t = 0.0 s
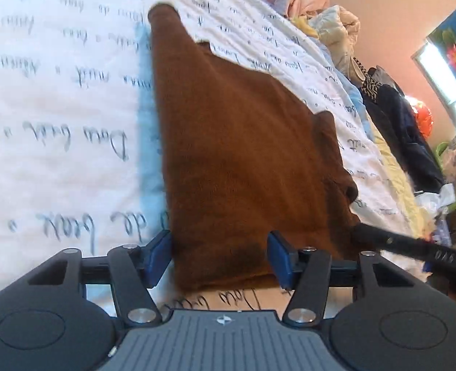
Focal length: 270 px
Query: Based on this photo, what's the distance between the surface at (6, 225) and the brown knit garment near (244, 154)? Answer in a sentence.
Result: They're about 17.2 centimetres apart.
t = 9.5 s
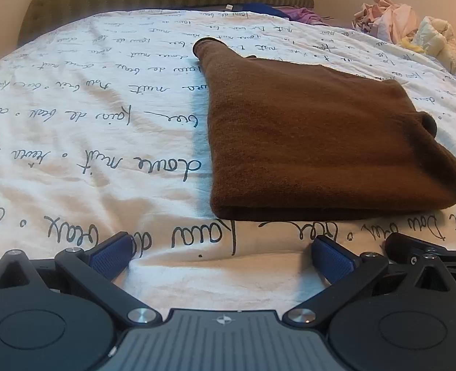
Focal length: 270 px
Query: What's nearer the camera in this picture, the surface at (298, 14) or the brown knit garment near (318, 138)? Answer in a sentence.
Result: The closer one is the brown knit garment near (318, 138).
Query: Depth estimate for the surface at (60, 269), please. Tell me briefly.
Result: 7.6 centimetres, roughly.
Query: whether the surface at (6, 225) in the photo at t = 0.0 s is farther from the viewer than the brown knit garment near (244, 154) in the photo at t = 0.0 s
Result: No
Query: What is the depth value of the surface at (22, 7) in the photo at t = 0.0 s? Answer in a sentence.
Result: That's 17.5 centimetres.
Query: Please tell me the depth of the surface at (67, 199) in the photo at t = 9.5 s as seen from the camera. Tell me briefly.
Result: About 15.5 centimetres.
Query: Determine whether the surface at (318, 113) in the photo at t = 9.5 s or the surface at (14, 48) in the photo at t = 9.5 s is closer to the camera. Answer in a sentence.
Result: The surface at (318, 113) in the photo at t = 9.5 s is closer.
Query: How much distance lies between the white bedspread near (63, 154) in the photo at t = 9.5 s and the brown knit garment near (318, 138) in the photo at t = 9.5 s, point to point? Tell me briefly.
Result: Around 19.4 centimetres, point to point.
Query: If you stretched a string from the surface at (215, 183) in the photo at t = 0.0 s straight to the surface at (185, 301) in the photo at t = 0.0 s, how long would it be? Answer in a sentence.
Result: It comes to 7.9 centimetres.
